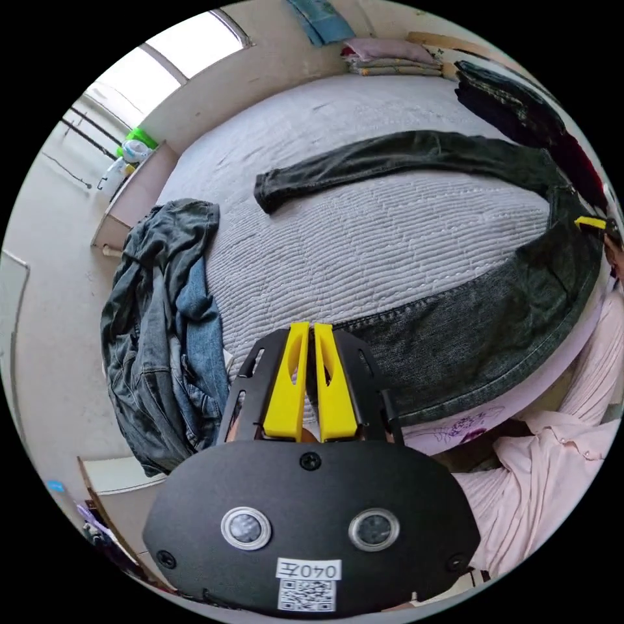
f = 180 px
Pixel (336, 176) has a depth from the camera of 0.319 metres.
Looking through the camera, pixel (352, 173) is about 0.310 metres away.
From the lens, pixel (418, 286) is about 0.227 metres away.
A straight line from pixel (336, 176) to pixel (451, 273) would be 0.299 metres long.
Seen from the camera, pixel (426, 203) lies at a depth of 0.251 metres.
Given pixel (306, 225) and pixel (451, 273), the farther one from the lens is pixel (306, 225).
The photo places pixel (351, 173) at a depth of 0.311 metres.
